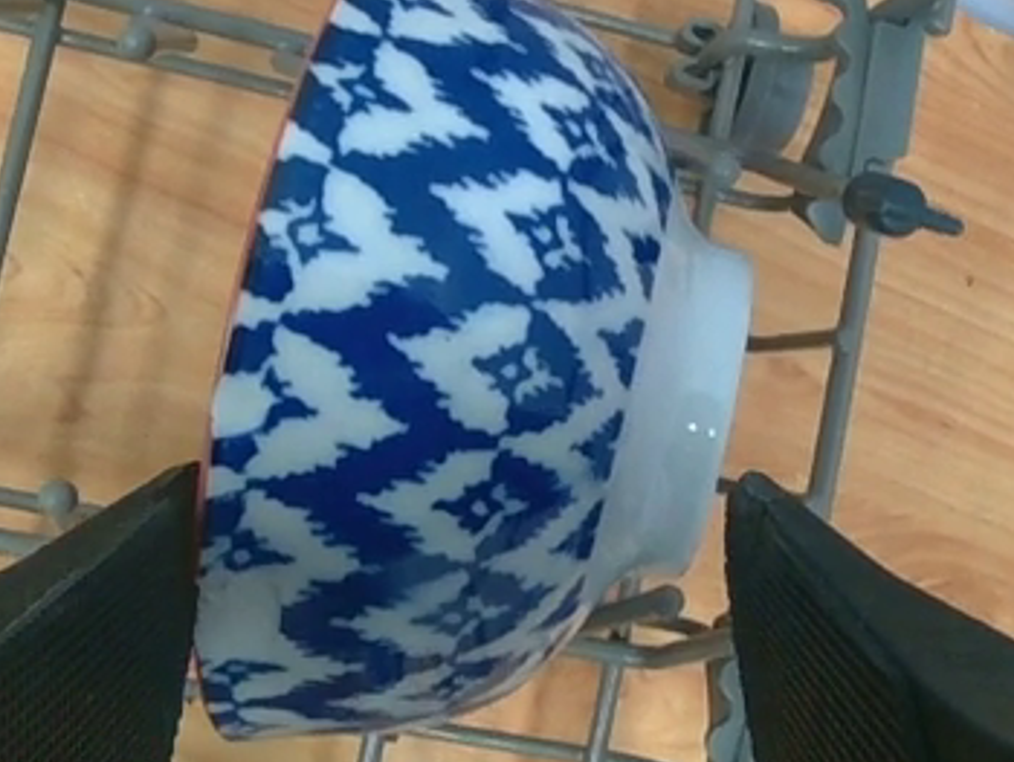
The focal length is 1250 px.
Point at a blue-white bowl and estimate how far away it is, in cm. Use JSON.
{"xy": [488, 328], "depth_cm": 12.8}
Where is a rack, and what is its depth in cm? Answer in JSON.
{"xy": [777, 82], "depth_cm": 25.5}
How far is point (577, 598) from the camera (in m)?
0.151
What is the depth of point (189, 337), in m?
0.271
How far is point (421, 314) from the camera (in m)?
0.125
